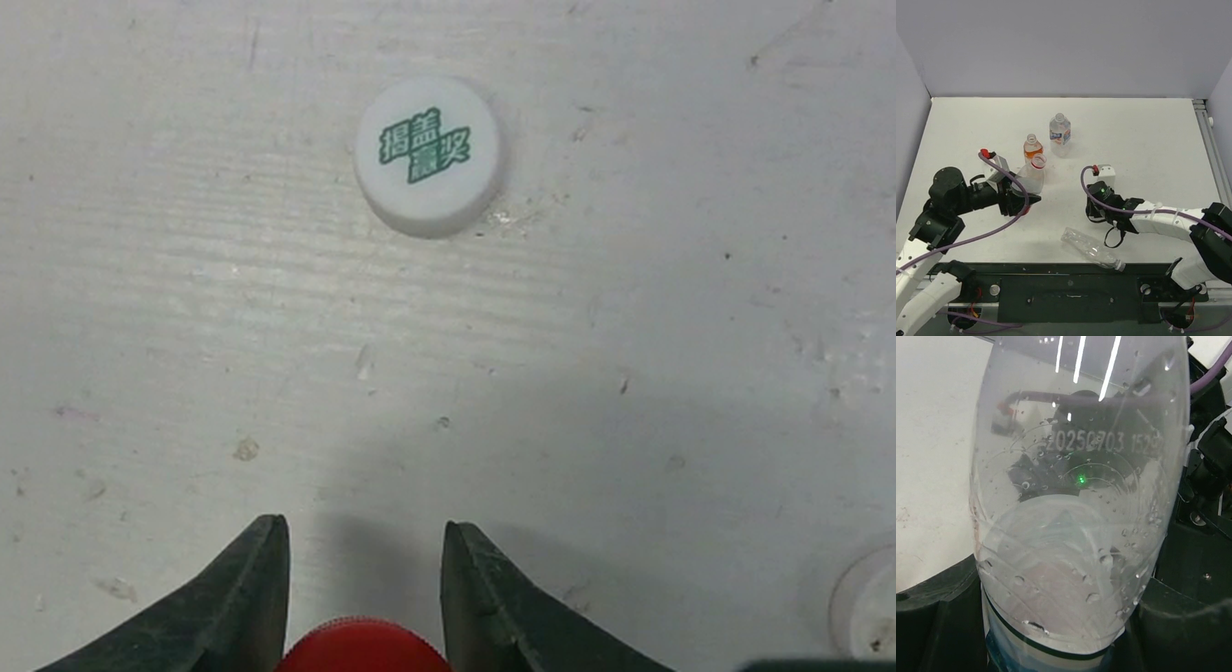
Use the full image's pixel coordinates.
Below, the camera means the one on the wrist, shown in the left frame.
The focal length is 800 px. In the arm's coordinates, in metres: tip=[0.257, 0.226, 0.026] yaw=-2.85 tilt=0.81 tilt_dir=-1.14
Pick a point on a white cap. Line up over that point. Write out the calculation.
White cap: at (428, 155)
Where the gripper would land: (380, 515)
Gap right in the image ≈ 0.010 m
Gap up in the image ≈ 0.073 m
Image right, in the arm's axes = (cos(yaw), sin(yaw)) = (cos(-2.85), sin(-2.85)) = (-0.958, -0.287)
Image up, in the arm's axes = (-sin(yaw), cos(yaw)) = (0.287, -0.958)
Move = gap right * image right + gap up * image up = 0.010 * (-0.958, -0.287) + 0.073 * (0.287, -0.958) = (0.011, -0.073) m
New position = tip + move = (0.257, 0.226) + (0.011, -0.073) = (0.268, 0.153) m
Length of the move = sqrt(0.011^2 + (-0.073)^2) = 0.074 m
Lined up before the move (within 0.02 m)? 0.074 >= 0.02, so no
